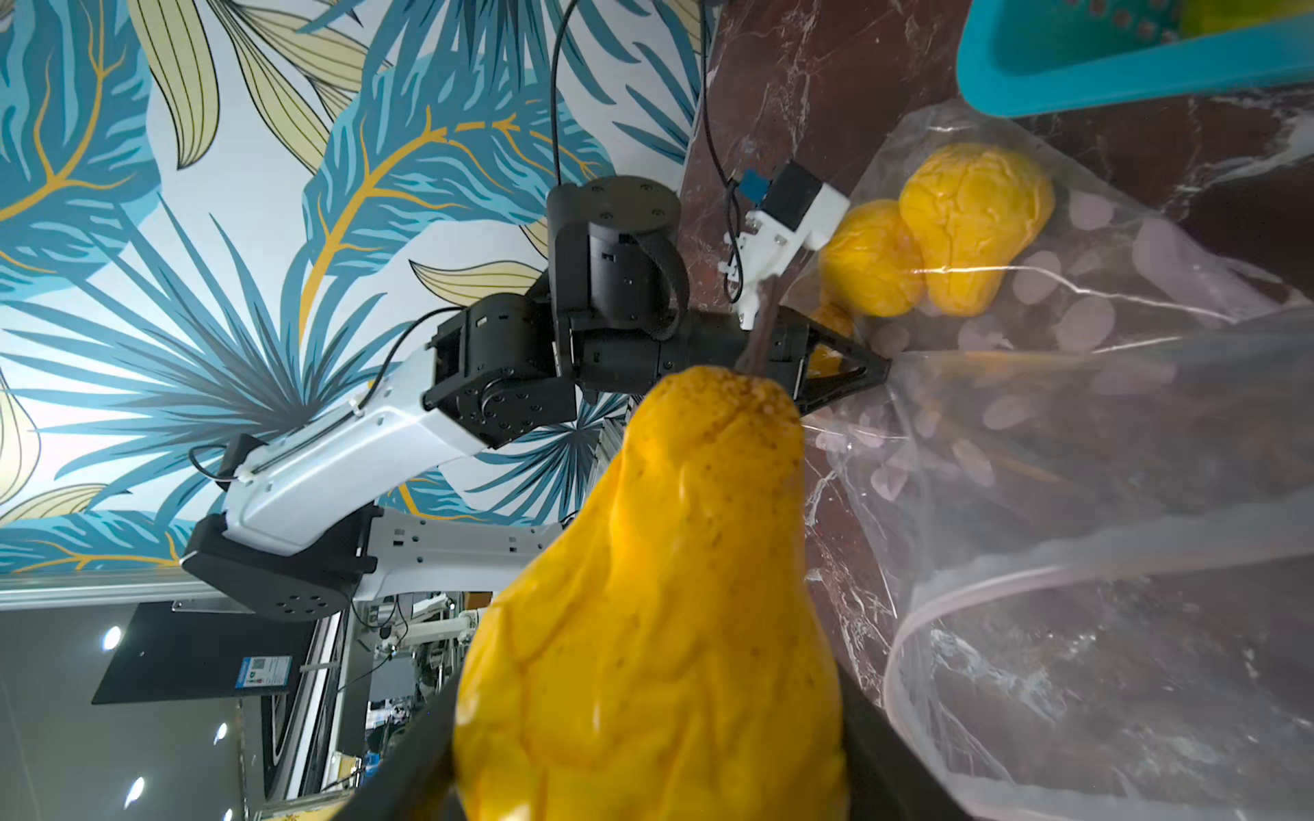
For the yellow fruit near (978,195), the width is 69 mm.
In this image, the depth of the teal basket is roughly 189 mm.
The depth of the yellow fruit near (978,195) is 244 mm.
